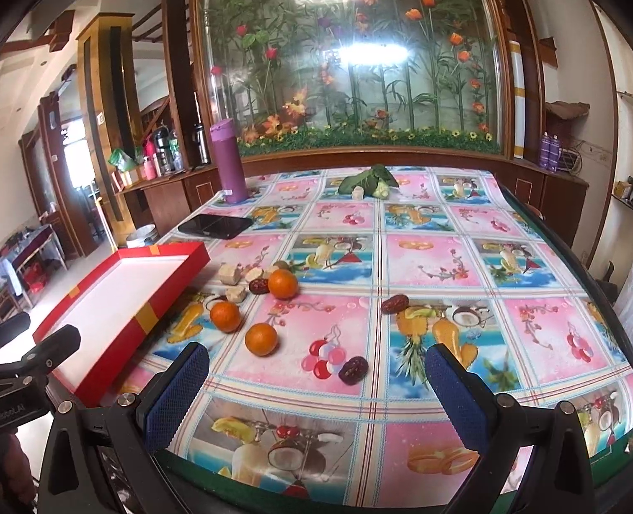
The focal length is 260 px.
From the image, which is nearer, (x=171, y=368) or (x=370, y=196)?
(x=171, y=368)

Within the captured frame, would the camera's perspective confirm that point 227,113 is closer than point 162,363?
No

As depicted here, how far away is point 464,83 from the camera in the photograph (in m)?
1.031

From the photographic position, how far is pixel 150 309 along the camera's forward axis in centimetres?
23.5

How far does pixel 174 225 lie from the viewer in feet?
5.372

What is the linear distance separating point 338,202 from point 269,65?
1.231 metres

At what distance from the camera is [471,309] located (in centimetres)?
24.4

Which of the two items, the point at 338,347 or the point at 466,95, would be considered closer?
the point at 338,347

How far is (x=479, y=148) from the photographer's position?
116.0 cm

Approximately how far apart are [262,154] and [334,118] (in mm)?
475

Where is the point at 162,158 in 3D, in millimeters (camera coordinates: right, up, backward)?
(-1155, 756, -1596)

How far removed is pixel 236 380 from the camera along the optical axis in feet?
0.666

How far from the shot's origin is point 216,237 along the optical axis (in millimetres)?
464

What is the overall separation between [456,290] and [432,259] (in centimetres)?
6.9

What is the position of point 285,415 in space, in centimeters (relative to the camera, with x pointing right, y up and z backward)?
(-2.4, -12.2, -17.1)

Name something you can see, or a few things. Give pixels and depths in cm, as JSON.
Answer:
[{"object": "tablecloth", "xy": [422, 262], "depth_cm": 32.9}]

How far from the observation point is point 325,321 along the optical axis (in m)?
0.260

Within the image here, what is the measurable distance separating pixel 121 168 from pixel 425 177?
2081 mm
